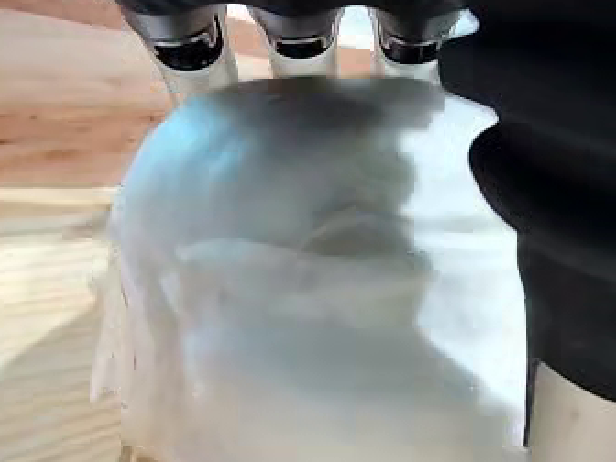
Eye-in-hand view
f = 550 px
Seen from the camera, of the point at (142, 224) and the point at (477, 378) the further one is the point at (142, 224).
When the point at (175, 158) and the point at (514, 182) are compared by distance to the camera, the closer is the point at (514, 182).
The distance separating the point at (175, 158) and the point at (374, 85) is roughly 3.6 centimetres.
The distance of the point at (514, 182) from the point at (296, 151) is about 4.1 centimetres.
